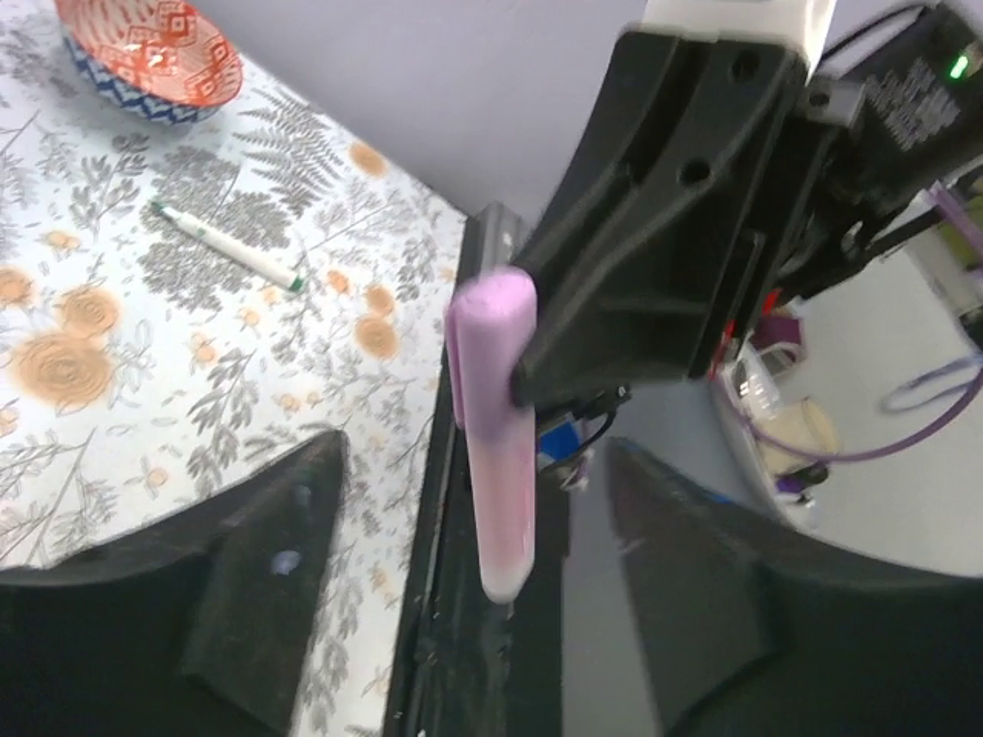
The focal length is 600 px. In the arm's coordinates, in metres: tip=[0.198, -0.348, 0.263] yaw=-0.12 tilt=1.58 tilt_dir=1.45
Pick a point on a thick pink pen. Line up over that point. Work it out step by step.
Thick pink pen: at (493, 310)
Going straight down, the gripper lands at: (175, 656)
Error right in the image: about -0.014 m (measured in the arm's xy plane; from this camera angle, the point appears right of the landing spot)
Error up in the image: about 0.017 m
Image right, in the arm's axes = (cos(yaw), sin(yaw)) = (cos(-0.12), sin(-0.12)) = (0.993, -0.120)
Image up, in the arm's axes = (-sin(yaw), cos(yaw)) = (0.120, 0.993)
Move = error right * image right + error up * image up = -0.014 * (0.993, -0.120) + 0.017 * (0.120, 0.993) = (-0.012, 0.019) m
Target = tip + move = (0.198, -0.348) + (-0.012, 0.019) = (0.186, -0.329) m
Length of the move = sqrt((-0.012)^2 + 0.019^2) = 0.022 m
Lined up before moving (within 0.02 m)? 0.022 >= 0.02, so no
